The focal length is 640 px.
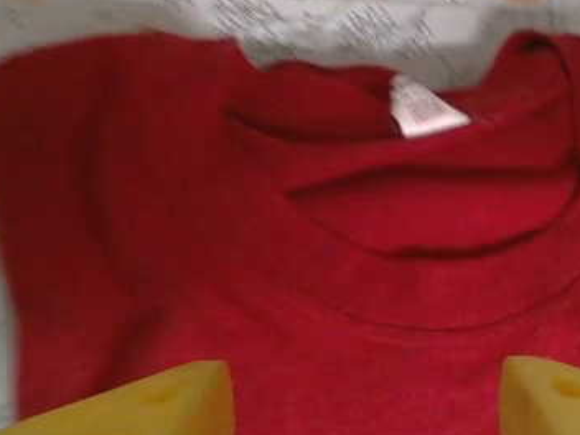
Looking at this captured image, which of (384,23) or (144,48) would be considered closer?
(144,48)

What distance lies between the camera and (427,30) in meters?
0.264

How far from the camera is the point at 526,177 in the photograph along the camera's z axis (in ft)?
0.725

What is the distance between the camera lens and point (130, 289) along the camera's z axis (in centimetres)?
16.9

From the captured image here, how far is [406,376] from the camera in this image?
185mm

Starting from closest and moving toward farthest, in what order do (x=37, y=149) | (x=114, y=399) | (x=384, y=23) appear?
(x=114, y=399), (x=37, y=149), (x=384, y=23)

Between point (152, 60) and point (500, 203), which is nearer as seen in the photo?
point (152, 60)

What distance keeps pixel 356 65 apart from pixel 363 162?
2.76 inches

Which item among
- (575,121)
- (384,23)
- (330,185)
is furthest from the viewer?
(384,23)

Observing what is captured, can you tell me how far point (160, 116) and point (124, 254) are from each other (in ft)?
0.124

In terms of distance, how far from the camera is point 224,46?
0.197 m

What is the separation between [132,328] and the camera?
0.168m

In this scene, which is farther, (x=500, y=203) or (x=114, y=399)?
(x=500, y=203)

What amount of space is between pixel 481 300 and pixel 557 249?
0.039m

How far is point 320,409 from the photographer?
179mm

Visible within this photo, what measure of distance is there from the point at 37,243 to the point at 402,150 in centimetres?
10.5

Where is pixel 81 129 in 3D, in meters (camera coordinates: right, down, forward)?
(-0.054, -0.023, 0.171)

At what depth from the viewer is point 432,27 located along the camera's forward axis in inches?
10.45

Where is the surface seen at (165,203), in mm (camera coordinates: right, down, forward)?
(-32, -4, 170)

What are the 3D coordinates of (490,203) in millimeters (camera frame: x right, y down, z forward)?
(67, -5, 210)

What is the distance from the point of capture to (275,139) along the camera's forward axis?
186 mm

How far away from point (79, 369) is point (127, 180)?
4.8 centimetres

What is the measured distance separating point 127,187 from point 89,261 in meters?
0.020
